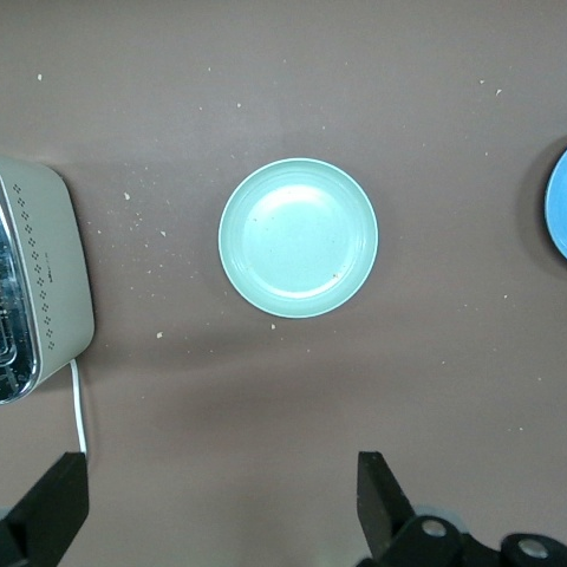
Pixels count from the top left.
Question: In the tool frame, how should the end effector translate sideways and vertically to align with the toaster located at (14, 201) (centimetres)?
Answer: Shift 21.6 centimetres to the left and 12.1 centimetres up.

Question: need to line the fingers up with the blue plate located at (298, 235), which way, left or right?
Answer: Right, I think.

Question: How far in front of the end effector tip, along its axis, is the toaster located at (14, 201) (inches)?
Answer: Something like 11.0 inches.

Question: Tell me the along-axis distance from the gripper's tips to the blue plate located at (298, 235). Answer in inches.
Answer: Still 17.0 inches.

